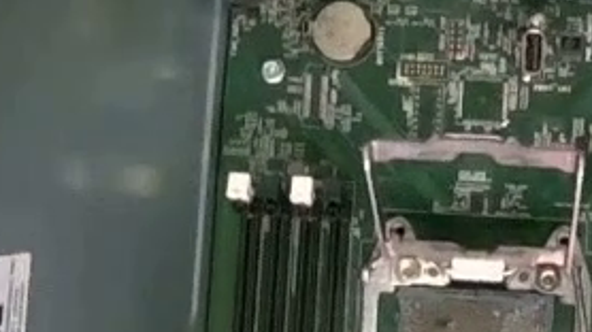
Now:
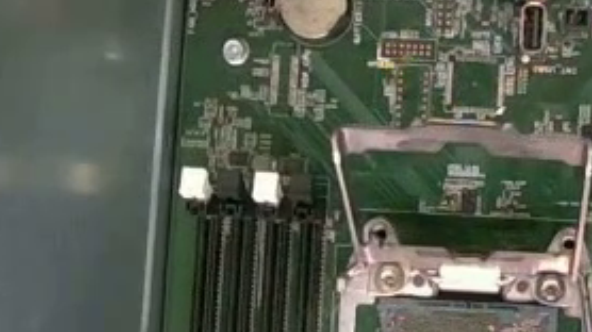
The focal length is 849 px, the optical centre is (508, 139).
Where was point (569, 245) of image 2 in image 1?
[564, 241]
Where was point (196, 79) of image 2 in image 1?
[238, 95]
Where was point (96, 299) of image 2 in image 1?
[158, 285]
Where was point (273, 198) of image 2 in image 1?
[308, 200]
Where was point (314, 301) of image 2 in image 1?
[341, 288]
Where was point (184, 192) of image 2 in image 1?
[230, 194]
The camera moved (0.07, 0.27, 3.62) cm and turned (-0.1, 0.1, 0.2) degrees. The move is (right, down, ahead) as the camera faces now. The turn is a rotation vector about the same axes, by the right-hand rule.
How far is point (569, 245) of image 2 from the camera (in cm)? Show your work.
In image 1: (564, 241)
Lens distortion: small
Without the rotation = (564, 241) rotated by (0.1, -0.1, -0.2) degrees = (563, 239)
Disparity in x = 563 - 569 = -6 px, too small to triangulate
Estimated depth ≈ 24.6 cm
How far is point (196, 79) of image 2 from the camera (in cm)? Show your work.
In image 1: (238, 95)
Lens distortion: small
Without the rotation = (238, 95) rotated by (0.1, -0.1, -0.2) degrees = (236, 94)
Disparity in x = 236 - 196 = 40 px
Pixels from centre = 236 - 508 = -272 px
Depth = (focal length · move right - pixels from centre · move ahead) / disparity = (849 · 0.07 - (-272) · 3.62) / 40 = (59.43 - (-984.64)) / 40 = 1044.07 / 40 = 26.1 cm
